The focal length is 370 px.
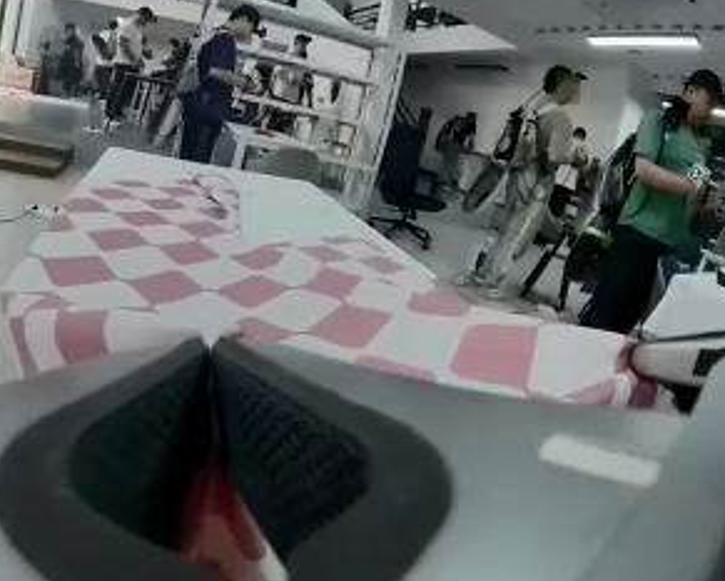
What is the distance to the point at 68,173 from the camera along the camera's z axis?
2486 millimetres

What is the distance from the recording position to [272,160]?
2049mm

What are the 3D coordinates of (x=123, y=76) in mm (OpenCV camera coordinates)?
(-2682, -2425, 3249)

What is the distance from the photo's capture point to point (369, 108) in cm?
397.2

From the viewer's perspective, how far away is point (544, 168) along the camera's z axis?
2.913 metres

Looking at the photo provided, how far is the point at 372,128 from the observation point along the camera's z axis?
4.073 m

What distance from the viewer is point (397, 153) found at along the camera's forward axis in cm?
392.2

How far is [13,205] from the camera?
1.720 m

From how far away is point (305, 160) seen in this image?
2.154 m

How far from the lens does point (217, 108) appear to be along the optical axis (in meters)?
2.186
